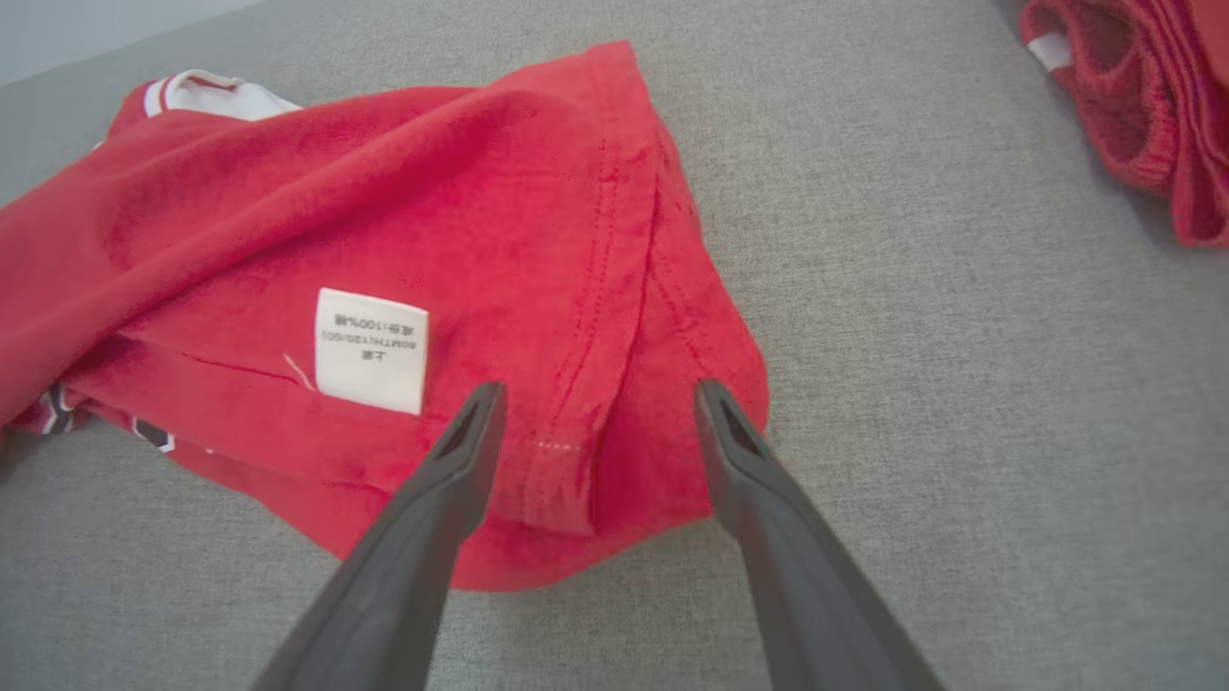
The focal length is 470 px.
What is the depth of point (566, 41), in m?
0.212
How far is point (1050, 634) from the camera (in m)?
0.116
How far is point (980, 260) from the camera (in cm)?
14.6
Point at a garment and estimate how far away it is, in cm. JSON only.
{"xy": [484, 204], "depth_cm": 15.6}
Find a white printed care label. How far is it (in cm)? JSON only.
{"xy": [369, 327], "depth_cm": 13.1}
